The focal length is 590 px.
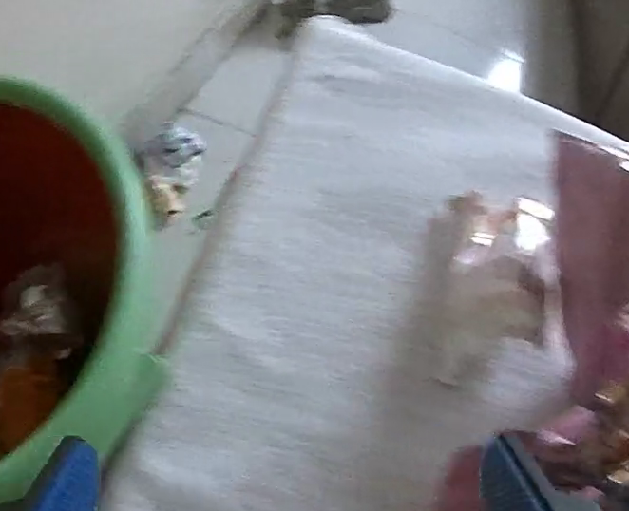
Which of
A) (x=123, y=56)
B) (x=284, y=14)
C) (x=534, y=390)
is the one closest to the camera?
(x=534, y=390)

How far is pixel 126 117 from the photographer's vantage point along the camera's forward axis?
809 mm

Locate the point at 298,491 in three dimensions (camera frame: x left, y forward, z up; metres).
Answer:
(0.006, 0.221, -0.094)

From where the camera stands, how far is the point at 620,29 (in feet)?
3.362

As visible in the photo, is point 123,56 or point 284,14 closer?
point 123,56

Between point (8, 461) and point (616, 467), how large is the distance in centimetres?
23.5

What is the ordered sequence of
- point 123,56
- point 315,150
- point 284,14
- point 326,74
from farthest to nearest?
point 284,14 > point 123,56 > point 326,74 > point 315,150

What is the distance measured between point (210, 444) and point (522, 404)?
14.8cm

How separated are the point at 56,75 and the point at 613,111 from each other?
0.905m

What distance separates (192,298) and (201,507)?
3.74 inches

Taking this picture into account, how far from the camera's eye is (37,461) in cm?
18.3

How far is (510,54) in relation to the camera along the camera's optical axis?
129.9 centimetres

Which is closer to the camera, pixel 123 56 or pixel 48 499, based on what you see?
pixel 48 499

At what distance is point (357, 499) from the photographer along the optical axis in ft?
0.734

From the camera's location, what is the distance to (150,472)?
21.2 centimetres

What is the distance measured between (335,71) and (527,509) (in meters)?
0.334

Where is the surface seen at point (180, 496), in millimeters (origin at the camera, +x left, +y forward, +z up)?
(52, 210, -93)

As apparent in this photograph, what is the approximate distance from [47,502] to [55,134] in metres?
0.234

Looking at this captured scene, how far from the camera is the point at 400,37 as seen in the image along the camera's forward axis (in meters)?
1.237

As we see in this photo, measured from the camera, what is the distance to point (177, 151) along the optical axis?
877mm

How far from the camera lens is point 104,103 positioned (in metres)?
0.727

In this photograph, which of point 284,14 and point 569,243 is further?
point 284,14

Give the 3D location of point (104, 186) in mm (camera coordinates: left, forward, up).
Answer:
(97, 259, 33)
